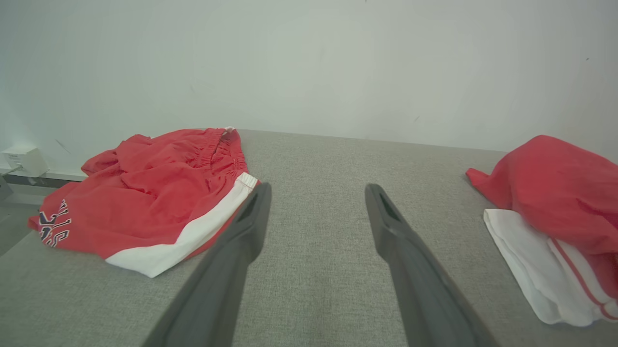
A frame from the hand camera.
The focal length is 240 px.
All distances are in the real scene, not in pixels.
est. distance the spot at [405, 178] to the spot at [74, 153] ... 92.7 cm.
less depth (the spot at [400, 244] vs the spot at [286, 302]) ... The spot at [400, 244].
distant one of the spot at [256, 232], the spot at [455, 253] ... The spot at [455, 253].
